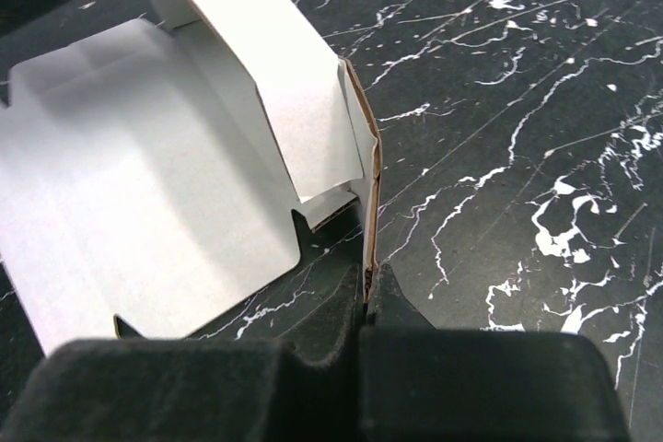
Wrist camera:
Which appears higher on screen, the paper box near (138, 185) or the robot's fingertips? The paper box near (138, 185).
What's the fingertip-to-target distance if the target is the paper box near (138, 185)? 4 in.
